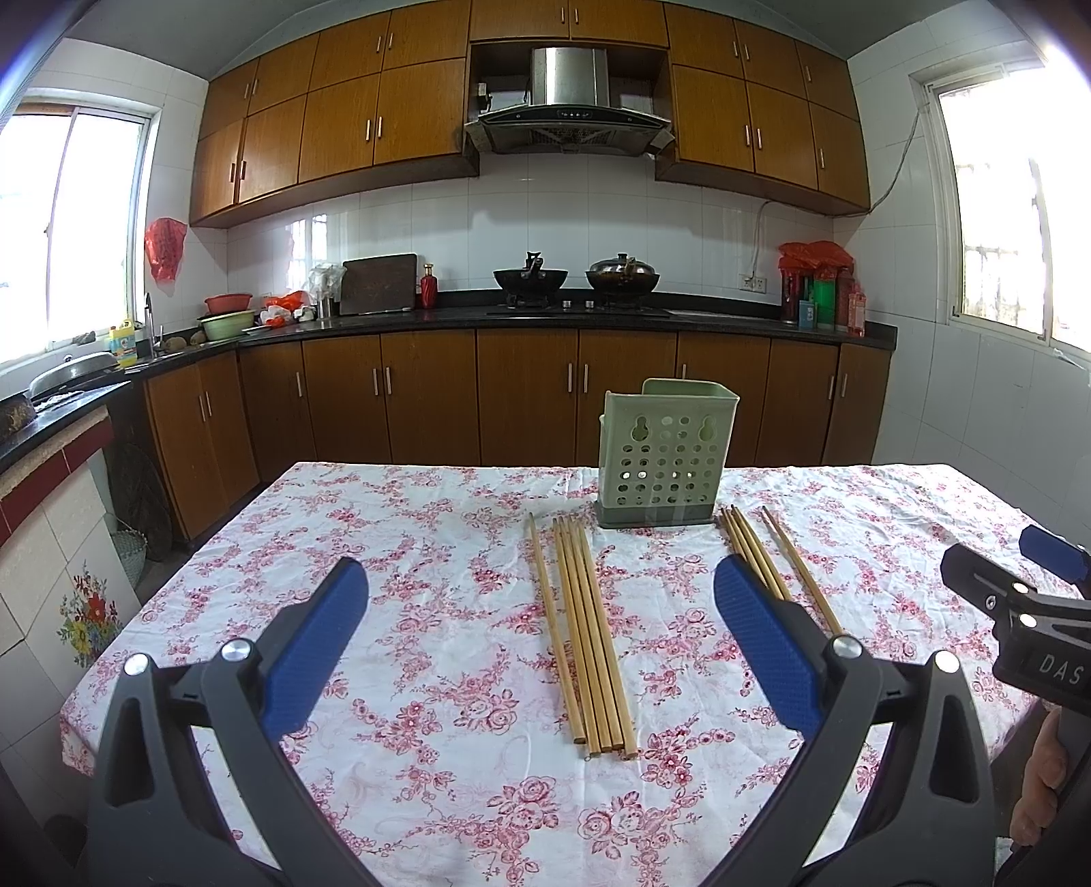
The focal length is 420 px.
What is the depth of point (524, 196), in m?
1.743
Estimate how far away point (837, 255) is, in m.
1.591
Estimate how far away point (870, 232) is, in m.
1.404
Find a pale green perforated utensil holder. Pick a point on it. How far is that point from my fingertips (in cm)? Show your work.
Where the fingertips would meet: pixel (542, 554), depth: about 13.1 cm
Pale green perforated utensil holder: pixel (660, 454), depth: about 38.2 cm
Ahead = object depth - fingertip depth = 38.2 - 13.1 = 25.1 cm
Right of the fingertips: about 10.9 cm
Down from the fingertips: about -2.6 cm
Distance = sqrt(ahead^2 + right^2 + down^2) = sqrt(25.1^2 + 10.9^2 + (-2.6)^2) = 27.5 cm
